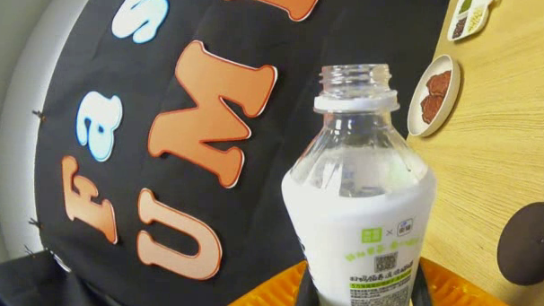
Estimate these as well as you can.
Prompt: Which one is more distant from the lens: the surface at (x=153, y=97) or the surface at (x=329, y=304)?
Response: The surface at (x=153, y=97).

Prompt: Which one is more distant from the lens: the surface at (x=494, y=165) or the surface at (x=362, y=107)?
Response: The surface at (x=494, y=165).

Prompt: Which one is more distant from the lens: the surface at (x=177, y=249) or the surface at (x=526, y=173)?
Response: The surface at (x=177, y=249).

Prompt: Calculate the distance from the surface at (x=526, y=173) to the surface at (x=279, y=115). No need to be exact.
Response: 58 centimeters.

Prompt: What is the distance between the camera and the surface at (x=279, y=115)? No need to be exact.
Response: 73 centimeters.

